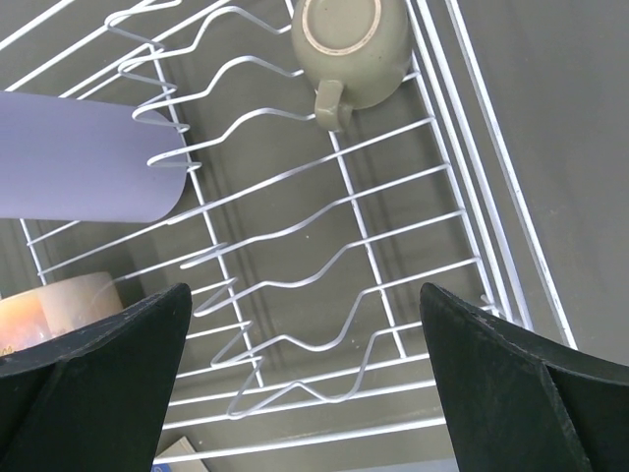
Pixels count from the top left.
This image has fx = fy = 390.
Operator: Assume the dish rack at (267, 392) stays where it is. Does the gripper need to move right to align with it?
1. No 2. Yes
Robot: 1. No
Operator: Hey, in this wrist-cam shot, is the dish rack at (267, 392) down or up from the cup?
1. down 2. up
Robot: 1. down
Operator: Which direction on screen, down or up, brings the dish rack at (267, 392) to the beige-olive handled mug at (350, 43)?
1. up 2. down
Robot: 1. up
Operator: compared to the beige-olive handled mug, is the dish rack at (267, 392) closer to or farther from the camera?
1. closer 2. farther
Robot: 2. farther
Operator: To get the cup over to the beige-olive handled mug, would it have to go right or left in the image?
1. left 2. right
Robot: 2. right
